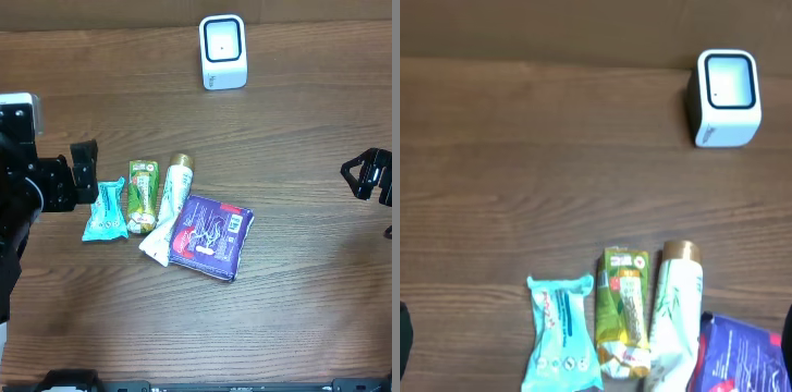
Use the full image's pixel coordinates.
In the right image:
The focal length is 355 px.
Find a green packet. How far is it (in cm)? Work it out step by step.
Pixel: (621, 311)
Endpoints: (595, 314), (644, 314)
Size in the image = 644 - 595 = 49 px
Real size: about 5.5 cm
Depth = focal length * real size / size in the image = 355 * 5.5 / 49 = 39.8 cm
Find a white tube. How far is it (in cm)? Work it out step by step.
Pixel: (673, 311)
Endpoints: (652, 323), (698, 328)
Size in the image = sqrt((698 - 652)^2 + (328 - 323)^2) = 46 px
Real size: about 5.0 cm
Depth = focal length * real size / size in the image = 355 * 5.0 / 46 = 38.6 cm
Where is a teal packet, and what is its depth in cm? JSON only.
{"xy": [562, 347], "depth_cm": 37.4}
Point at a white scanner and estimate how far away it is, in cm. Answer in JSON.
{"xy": [727, 97], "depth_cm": 49.8}
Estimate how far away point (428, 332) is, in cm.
39.6
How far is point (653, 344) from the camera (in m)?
0.38
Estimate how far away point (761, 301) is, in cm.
44.2
